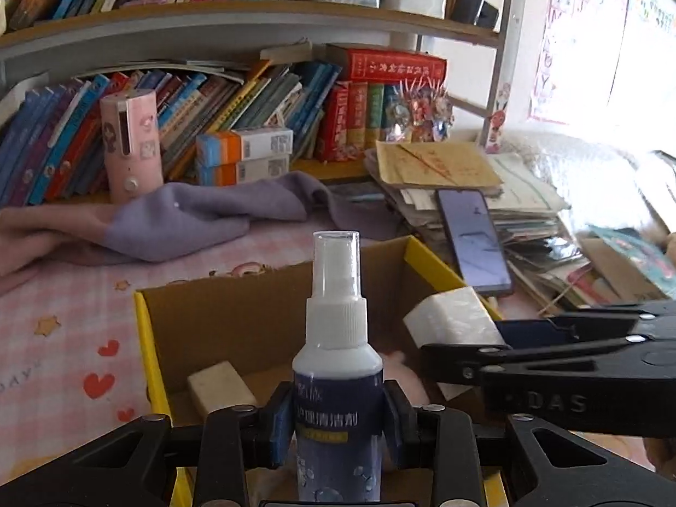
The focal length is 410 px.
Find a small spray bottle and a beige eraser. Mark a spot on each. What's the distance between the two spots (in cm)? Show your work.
Small spray bottle: pixel (338, 372), depth ≈ 11.9 cm
Beige eraser: pixel (217, 386), depth ≈ 31.5 cm
Difference in the image plane ≈ 11.4 cm
Depth difference = 31.5 − 11.9 = 19.6 cm
Distance = √(difference in the image plane² + depth difference²) = √(11.4² + 19.6²) = 22.7 cm
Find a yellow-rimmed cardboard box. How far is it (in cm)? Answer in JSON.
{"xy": [247, 322], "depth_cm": 33.0}
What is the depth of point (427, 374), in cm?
19.0
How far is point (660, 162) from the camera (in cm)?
139.4
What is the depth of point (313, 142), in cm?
70.8
